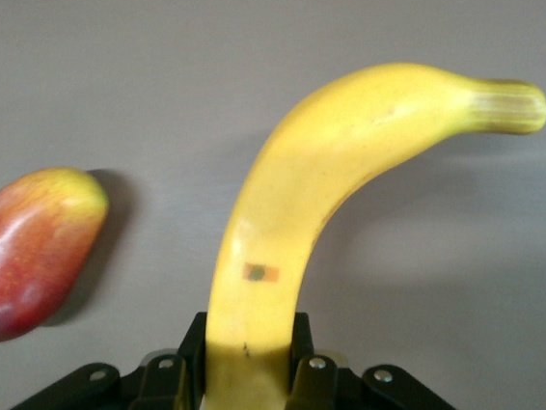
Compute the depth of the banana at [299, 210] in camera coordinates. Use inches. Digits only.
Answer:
4.7
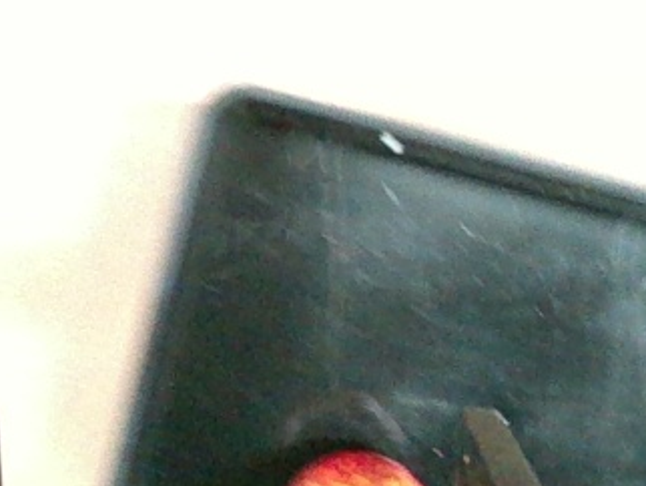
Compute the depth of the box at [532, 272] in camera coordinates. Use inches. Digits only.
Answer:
13.9
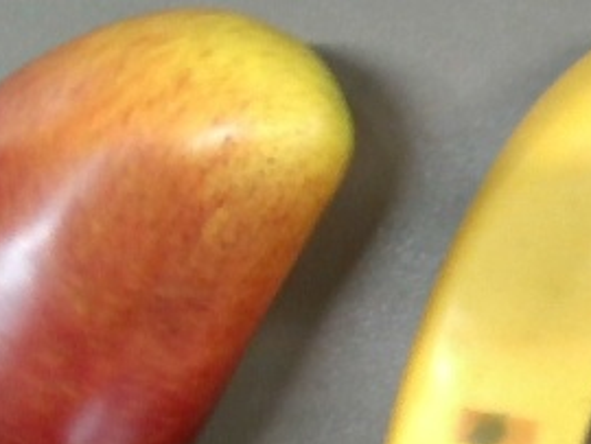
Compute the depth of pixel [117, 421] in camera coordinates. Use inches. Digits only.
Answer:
5.6
